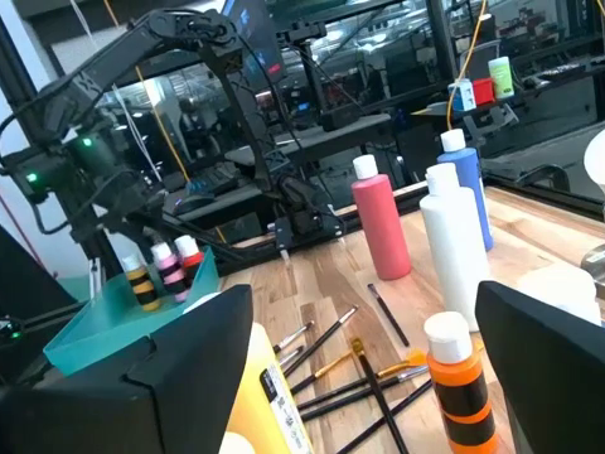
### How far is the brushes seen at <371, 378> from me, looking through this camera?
around 0.366 metres

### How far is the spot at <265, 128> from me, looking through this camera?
around 0.728 metres

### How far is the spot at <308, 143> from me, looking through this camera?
around 1.184 metres

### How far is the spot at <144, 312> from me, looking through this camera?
around 0.728 metres

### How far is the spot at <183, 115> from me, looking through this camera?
around 3.254 metres

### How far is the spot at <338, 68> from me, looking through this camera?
around 3.283 metres

